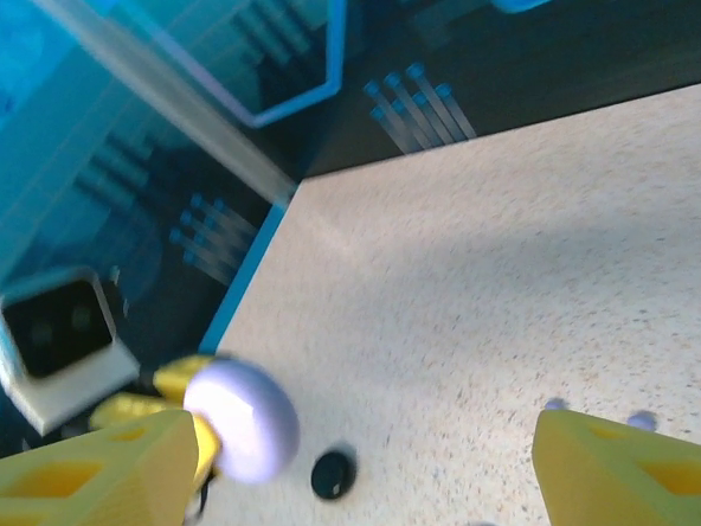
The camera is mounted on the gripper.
The camera's distance to pixel x=365, y=18 comes out to 21.0 inches.
The camera sees pixel x=246, y=233 at a depth of 35.2 inches.
When pixel x=476, y=468 and pixel x=488, y=74 are compared by camera distance, the farther is pixel x=488, y=74.
As far as I can tell, pixel x=0, y=36 is 24.9 inches from the camera.
As for pixel x=49, y=244 and pixel x=244, y=237, the farther away is pixel x=244, y=237.
